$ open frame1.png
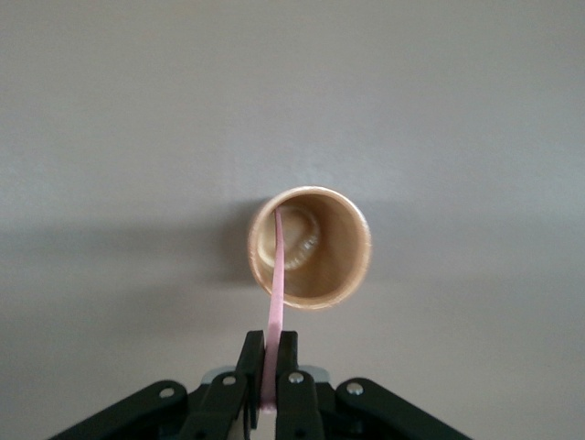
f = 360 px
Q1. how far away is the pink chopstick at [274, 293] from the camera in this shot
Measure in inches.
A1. 7.6 inches

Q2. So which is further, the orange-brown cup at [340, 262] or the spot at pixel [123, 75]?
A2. the spot at pixel [123, 75]

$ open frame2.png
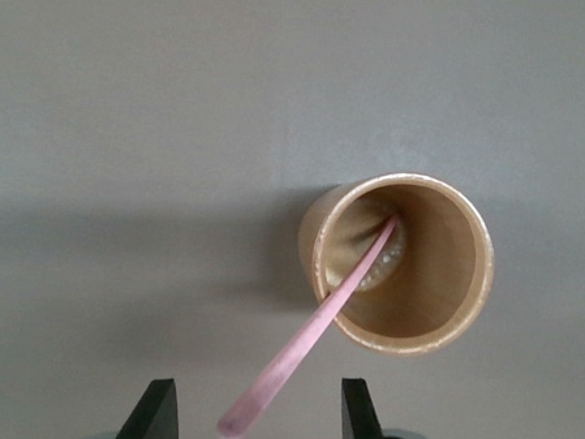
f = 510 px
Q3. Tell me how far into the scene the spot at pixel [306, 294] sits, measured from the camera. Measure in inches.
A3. 13.5 inches

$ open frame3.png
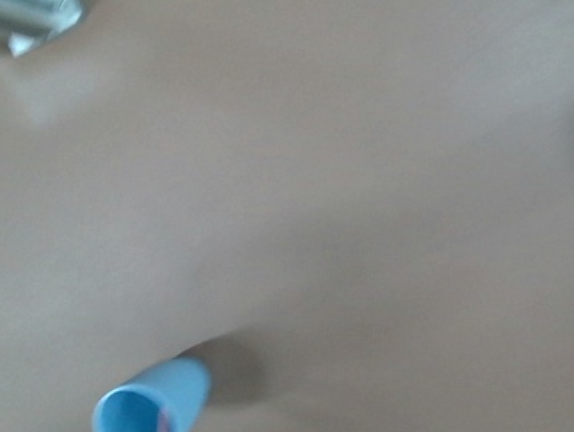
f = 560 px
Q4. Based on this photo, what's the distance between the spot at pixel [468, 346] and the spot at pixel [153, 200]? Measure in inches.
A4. 13.6 inches

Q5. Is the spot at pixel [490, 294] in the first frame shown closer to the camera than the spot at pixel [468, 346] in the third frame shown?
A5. yes

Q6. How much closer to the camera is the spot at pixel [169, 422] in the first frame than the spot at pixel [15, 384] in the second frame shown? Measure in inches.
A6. 9.2 inches

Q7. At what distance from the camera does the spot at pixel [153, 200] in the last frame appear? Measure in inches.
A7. 23.1 inches

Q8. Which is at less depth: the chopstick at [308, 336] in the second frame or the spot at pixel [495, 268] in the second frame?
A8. the chopstick at [308, 336] in the second frame

